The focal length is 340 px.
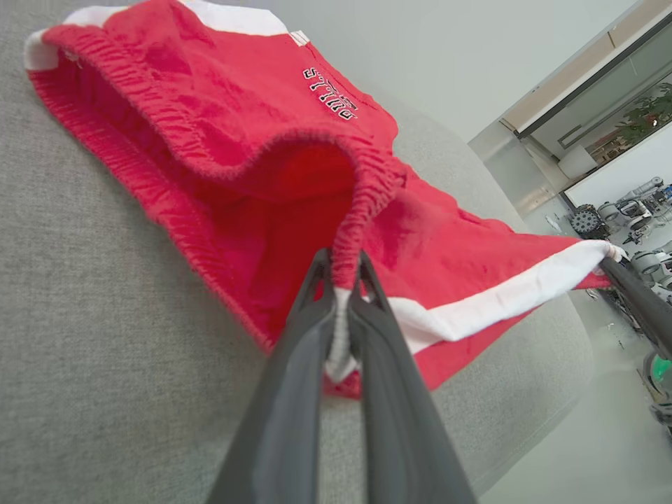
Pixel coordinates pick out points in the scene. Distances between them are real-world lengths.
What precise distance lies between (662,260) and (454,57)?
2.511 meters

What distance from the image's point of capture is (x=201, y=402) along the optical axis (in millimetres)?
130

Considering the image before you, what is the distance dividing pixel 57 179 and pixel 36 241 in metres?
0.028

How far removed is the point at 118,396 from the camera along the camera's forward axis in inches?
4.48

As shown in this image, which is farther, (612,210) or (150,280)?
(612,210)

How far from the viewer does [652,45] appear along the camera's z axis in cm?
315.5

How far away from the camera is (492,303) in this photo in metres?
0.206

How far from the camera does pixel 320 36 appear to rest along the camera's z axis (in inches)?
27.13

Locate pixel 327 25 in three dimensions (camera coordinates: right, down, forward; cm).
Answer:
(-1.7, -46.3, 67.6)

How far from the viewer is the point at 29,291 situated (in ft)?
0.355

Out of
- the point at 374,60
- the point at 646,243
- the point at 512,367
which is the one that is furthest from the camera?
the point at 646,243

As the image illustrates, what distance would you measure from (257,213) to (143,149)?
0.062 metres

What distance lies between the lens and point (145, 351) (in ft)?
0.407

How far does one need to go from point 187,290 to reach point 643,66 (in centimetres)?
495.1

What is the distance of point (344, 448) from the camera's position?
16.3 cm

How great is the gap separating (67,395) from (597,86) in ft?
15.555

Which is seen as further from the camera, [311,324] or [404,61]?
[404,61]

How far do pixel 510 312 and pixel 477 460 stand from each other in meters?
0.106

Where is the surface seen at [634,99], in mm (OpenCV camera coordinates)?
(3323, -1701, 3666)

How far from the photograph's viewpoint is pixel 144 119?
0.154m

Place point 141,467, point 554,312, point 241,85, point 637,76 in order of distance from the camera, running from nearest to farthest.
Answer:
1. point 141,467
2. point 241,85
3. point 554,312
4. point 637,76

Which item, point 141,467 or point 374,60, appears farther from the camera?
point 374,60

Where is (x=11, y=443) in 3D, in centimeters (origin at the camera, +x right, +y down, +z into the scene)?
(-9.3, 5.5, 9.2)
